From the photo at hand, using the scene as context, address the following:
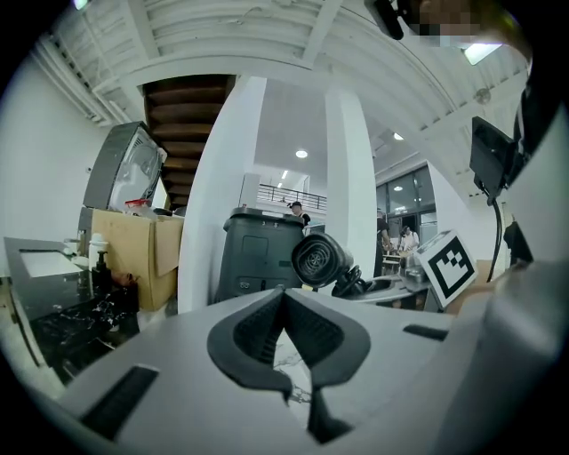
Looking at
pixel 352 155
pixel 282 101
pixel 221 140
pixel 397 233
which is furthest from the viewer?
pixel 397 233

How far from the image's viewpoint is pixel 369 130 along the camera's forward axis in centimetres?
381.7

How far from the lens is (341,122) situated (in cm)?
72.3

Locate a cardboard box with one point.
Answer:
[133, 252]

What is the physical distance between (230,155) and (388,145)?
635.7cm

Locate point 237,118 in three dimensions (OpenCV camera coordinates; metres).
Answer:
(-0.396, -0.936, 0.960)

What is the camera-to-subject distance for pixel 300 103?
3.327m

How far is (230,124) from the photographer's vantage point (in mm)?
834

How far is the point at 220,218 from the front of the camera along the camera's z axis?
1110 mm

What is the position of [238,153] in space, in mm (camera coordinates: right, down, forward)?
(-502, -815, 1372)

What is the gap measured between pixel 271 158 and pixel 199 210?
6.157 metres

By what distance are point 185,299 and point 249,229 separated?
1.903 ft

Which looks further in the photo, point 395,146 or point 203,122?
point 395,146

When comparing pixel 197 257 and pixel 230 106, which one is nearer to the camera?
pixel 197 257

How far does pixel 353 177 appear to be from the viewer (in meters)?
0.654

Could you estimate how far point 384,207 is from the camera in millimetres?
5910

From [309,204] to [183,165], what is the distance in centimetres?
602.4

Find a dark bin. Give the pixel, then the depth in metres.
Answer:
(259, 252), 0.818 metres

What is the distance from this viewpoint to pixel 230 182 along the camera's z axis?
1301 mm
